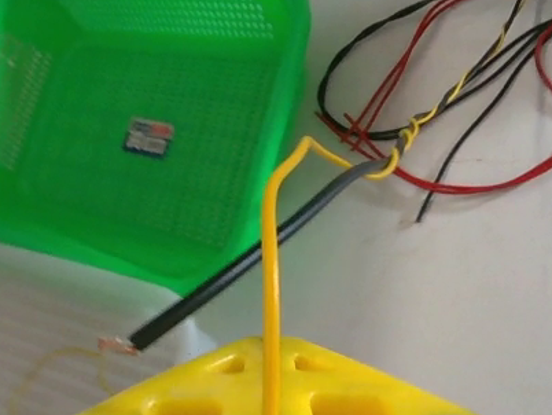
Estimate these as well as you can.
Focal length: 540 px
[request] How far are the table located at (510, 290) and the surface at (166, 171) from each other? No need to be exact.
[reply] About 31 centimeters
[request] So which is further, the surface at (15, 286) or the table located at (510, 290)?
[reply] The surface at (15, 286)
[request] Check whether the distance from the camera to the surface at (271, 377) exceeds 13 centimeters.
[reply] Nope
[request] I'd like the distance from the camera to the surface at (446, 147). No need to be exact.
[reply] About 41 centimeters
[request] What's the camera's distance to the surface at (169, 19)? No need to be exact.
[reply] About 50 centimeters
